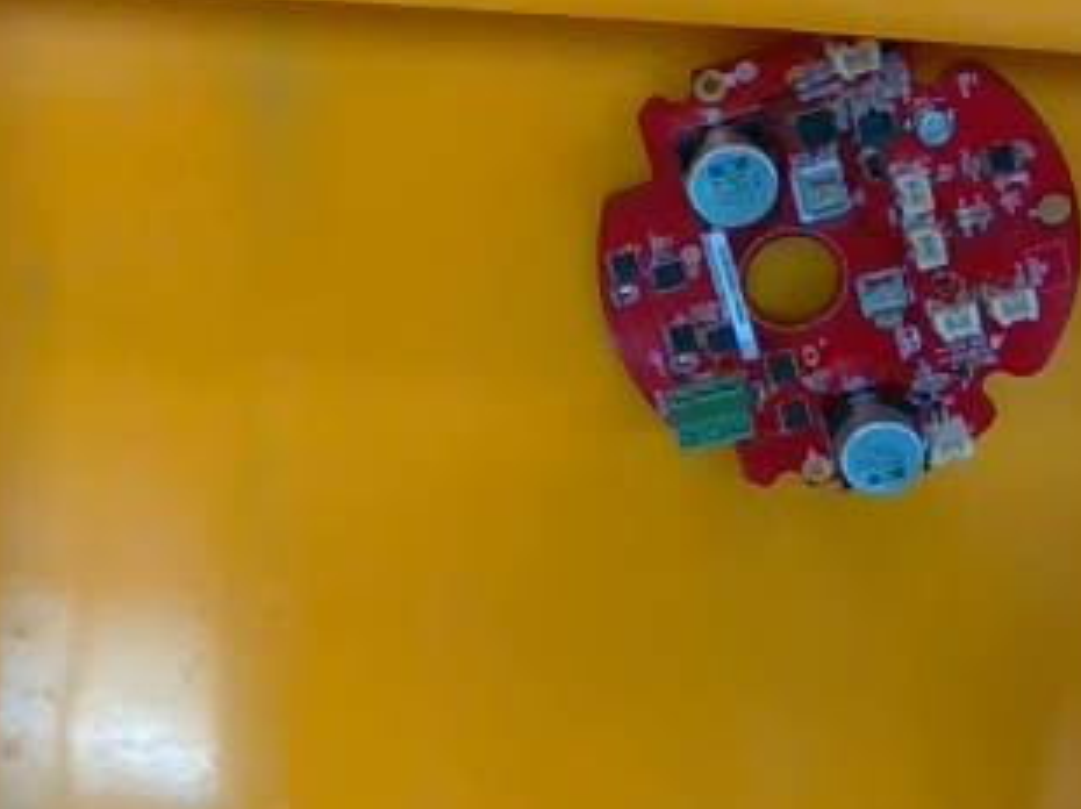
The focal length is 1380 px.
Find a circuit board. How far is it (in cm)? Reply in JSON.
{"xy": [946, 235], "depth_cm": 26.1}
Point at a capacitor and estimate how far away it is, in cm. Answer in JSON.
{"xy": [727, 176], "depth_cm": 24.8}
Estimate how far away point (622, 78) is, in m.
0.262
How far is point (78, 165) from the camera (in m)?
0.266
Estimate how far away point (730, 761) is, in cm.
31.7
